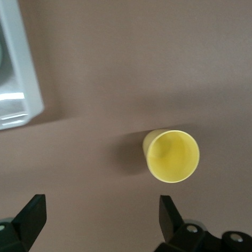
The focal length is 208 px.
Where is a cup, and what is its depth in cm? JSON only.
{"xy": [170, 155], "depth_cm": 36.5}
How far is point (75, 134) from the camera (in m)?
0.362
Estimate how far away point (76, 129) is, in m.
0.361
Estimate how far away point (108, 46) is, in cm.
34.3
